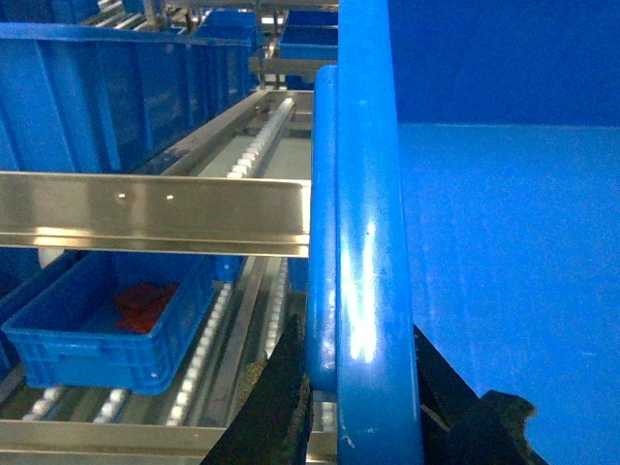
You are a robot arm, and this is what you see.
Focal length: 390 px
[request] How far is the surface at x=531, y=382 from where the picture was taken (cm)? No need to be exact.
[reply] Maybe 22 centimeters.
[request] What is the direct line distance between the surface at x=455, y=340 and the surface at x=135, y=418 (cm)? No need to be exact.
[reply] About 86 centimeters apart.
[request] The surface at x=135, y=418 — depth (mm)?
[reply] Around 863 millimeters.
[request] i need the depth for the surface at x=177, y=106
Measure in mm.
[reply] Around 655 millimeters.
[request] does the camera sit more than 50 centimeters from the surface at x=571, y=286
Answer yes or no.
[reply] no
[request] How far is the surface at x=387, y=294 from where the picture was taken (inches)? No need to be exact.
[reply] Around 3 inches.
